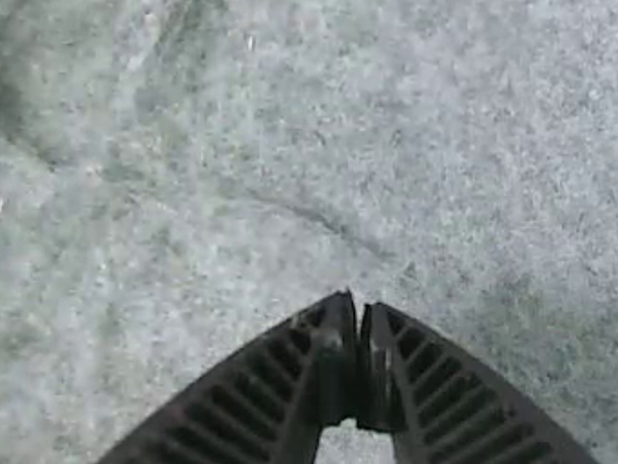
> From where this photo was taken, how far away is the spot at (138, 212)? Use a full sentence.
In camera coordinates, the spot at (138, 212) has a depth of 7.0 in.
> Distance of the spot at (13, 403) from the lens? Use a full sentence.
The depth of the spot at (13, 403) is 6.7 in.
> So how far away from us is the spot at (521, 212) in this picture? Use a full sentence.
The distance from the camera to the spot at (521, 212) is 6.4 in.
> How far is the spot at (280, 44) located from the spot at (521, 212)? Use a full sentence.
As the crow flies, the spot at (280, 44) to the spot at (521, 212) is 2.6 in.
